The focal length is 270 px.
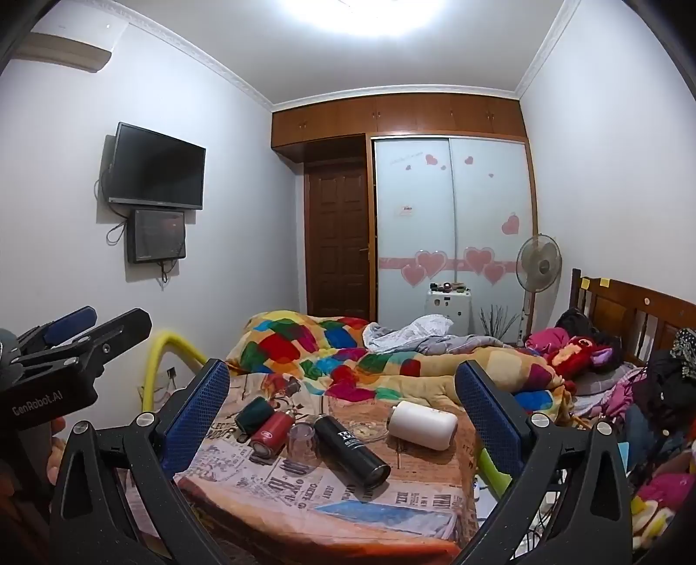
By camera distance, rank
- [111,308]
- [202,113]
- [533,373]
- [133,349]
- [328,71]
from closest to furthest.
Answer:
[533,373] → [111,308] → [133,349] → [202,113] → [328,71]

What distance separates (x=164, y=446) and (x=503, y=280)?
2563 mm

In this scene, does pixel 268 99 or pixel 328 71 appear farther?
pixel 268 99

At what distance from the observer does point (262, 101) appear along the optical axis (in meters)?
2.18

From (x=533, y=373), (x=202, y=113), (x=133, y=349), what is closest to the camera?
(x=533, y=373)

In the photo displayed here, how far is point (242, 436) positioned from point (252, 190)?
2.22m

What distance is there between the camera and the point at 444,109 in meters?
1.99

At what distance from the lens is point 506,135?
1867 mm

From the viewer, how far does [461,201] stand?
2139 millimetres

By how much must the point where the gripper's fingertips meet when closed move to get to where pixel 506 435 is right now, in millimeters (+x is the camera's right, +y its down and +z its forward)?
(56, 14, -61)

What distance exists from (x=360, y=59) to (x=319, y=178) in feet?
5.45

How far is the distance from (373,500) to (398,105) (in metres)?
2.80

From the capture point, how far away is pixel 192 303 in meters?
1.64

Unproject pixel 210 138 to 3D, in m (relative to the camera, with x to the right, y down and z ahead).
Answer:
(-0.979, -1.133, 1.641)

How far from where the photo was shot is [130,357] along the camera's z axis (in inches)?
43.95

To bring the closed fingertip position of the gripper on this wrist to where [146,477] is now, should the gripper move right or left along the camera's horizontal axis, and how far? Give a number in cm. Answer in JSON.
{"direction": "left", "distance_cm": 5.2}

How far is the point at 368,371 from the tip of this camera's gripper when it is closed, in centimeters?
96.8

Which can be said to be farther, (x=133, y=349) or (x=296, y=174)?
(x=296, y=174)

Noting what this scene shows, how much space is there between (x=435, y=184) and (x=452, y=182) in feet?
0.51

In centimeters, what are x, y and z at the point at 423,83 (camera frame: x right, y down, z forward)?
(79.8, -195.6, 192.9)

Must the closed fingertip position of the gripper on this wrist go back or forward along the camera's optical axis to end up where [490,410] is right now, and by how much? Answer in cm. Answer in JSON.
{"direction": "back", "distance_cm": 4.8}

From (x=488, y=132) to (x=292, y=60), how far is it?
1.85m

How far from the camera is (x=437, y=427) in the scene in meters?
0.46

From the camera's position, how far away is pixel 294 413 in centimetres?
74.2

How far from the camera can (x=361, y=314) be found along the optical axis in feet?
10.55

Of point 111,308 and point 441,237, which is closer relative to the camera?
point 111,308

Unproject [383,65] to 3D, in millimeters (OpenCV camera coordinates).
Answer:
(376, -1899, 1696)
